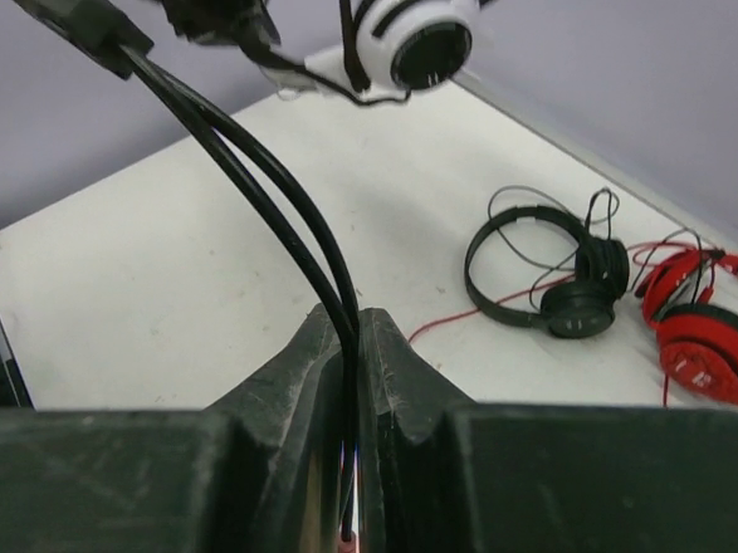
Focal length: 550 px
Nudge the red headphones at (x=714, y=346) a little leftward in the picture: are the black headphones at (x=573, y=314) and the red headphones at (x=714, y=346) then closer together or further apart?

closer together

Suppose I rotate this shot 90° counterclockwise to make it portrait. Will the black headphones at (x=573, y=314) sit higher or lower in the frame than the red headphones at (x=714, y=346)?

lower

